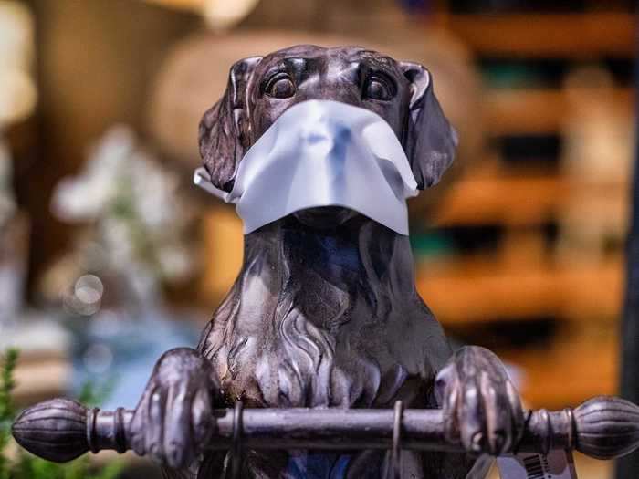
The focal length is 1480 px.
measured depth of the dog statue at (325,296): 887 mm
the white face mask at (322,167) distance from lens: 838 mm
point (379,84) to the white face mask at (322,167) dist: 88 mm
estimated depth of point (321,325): 881 mm
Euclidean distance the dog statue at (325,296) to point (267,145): 97 mm
